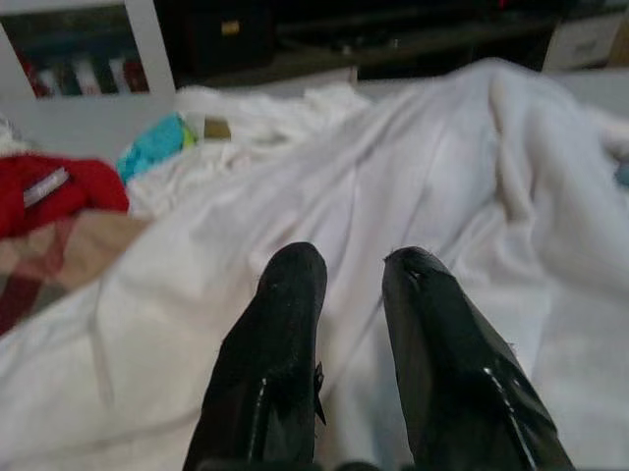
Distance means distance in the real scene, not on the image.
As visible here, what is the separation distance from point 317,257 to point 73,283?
0.624 feet

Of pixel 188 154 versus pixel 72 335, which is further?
pixel 188 154

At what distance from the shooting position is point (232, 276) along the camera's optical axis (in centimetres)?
17.5

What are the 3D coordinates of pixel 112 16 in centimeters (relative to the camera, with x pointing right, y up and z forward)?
(-49.2, 53.0, 92.4)

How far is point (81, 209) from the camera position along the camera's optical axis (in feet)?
0.972

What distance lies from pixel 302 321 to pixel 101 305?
0.449 feet

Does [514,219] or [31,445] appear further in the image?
[514,219]

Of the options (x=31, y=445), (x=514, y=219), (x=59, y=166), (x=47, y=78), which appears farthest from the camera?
(x=47, y=78)

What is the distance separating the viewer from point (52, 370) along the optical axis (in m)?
0.153

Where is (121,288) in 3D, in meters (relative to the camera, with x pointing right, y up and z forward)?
(-0.088, -0.022, 0.175)

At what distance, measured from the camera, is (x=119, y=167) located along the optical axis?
0.348 meters

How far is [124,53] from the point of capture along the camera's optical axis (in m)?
0.971

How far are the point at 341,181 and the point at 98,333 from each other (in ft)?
0.417

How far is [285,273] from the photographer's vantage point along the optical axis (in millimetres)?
80

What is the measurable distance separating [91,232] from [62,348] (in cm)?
11.5

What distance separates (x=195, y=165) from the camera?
32.9 centimetres

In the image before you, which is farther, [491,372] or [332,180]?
[332,180]

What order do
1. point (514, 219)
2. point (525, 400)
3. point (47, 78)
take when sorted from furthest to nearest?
1. point (47, 78)
2. point (514, 219)
3. point (525, 400)

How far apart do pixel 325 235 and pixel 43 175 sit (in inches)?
9.78

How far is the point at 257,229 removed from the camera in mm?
192

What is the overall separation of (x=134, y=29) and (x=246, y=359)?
112.0 cm

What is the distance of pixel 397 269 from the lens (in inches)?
3.45

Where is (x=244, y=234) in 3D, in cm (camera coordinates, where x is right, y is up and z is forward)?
(-3.7, 0.2, 19.1)
